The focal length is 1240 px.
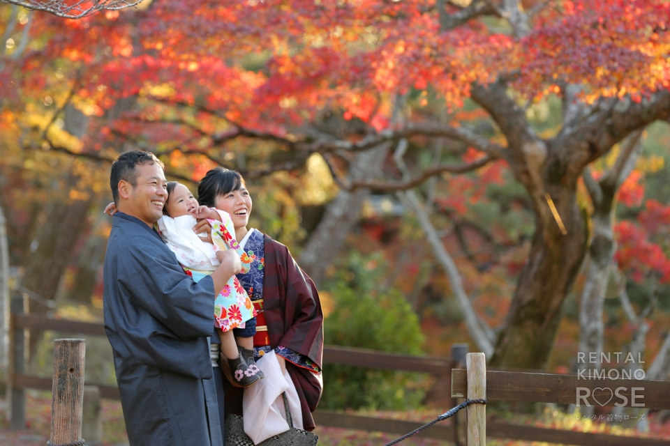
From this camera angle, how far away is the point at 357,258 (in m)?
19.8

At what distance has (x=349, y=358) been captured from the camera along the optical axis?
35.6 ft

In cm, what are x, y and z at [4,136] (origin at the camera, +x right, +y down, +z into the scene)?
(-453, -118, 1698)

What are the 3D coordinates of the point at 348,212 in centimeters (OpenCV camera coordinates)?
(21, -16, 1923)

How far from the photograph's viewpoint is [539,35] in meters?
9.69

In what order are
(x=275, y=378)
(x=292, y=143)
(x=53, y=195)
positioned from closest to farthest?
(x=275, y=378) → (x=292, y=143) → (x=53, y=195)

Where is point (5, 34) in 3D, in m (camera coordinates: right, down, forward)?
(-3.83, -2.20, 14.45)

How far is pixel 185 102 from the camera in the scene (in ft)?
50.3

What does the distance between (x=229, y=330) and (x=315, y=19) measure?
624 centimetres

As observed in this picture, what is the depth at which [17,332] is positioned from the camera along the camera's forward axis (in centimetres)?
1175

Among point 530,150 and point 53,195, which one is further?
point 53,195

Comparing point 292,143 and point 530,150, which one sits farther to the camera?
point 292,143

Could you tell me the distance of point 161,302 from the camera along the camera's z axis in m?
4.91

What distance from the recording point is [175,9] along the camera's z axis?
474 inches

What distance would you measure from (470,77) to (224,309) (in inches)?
212

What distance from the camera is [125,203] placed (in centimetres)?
533

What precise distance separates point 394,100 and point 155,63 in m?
5.70

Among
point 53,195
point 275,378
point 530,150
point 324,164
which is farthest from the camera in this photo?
point 324,164

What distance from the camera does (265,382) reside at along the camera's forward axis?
213 inches

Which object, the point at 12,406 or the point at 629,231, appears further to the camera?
the point at 629,231

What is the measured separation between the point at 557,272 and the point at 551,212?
24.0 inches

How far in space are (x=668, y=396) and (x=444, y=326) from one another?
19395 millimetres

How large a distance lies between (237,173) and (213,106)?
1061 cm
